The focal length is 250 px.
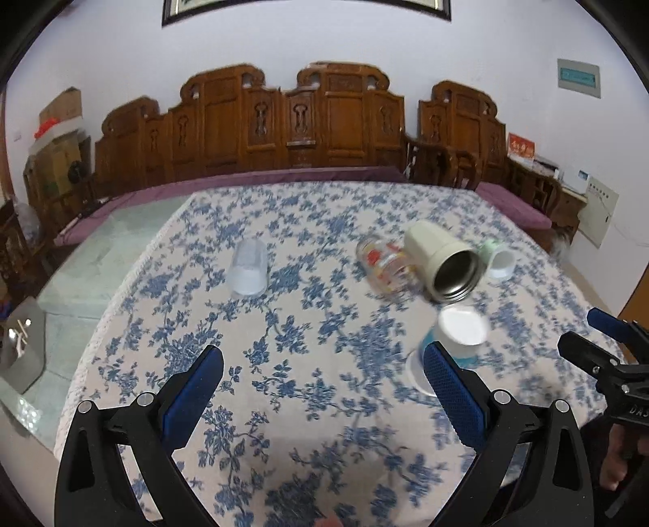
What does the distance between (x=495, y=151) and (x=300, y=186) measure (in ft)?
4.818

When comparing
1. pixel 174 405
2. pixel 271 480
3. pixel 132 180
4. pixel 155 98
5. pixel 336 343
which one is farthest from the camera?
pixel 132 180

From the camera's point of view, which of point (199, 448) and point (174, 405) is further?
point (199, 448)

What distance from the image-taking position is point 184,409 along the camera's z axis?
2.72 inches

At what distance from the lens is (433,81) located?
1076mm

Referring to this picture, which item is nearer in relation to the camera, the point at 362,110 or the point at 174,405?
the point at 174,405

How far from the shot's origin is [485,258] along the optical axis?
16.10 inches

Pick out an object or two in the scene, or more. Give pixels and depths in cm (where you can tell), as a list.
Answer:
- cream steel-lined mug [444,264]
- glass table [101,260]
- small white-green cup [498,260]: 37.2 cm
- frosted plastic cup [249,268]: 32.8 cm
- printed glass [385,264]

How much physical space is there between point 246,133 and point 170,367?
132.2 cm

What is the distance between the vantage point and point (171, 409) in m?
0.062

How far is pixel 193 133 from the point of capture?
1139 millimetres

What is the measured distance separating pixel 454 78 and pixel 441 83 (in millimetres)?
135

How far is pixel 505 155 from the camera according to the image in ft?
4.102

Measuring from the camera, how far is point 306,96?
3.677 feet

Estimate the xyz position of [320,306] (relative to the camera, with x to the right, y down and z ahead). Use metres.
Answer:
(-0.005, 0.043, 0.338)

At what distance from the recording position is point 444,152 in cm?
82.0

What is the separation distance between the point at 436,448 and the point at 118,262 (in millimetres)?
653

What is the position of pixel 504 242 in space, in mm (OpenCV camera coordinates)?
(449, -81, 498)
